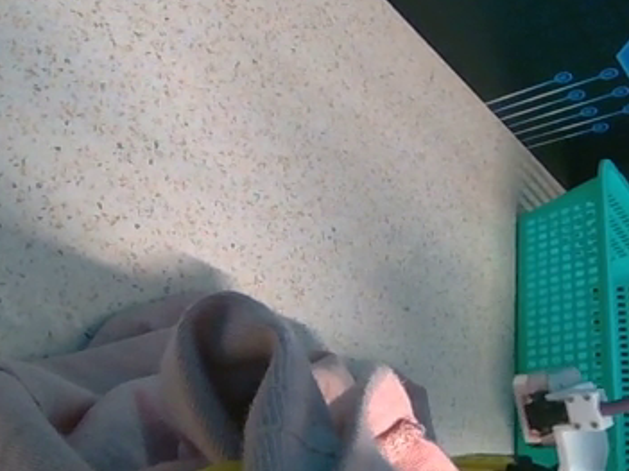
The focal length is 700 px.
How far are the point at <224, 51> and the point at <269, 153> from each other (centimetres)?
approx. 7.4 cm

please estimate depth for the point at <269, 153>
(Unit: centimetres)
approx. 47.6 cm

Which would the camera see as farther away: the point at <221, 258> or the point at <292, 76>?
the point at <292, 76>

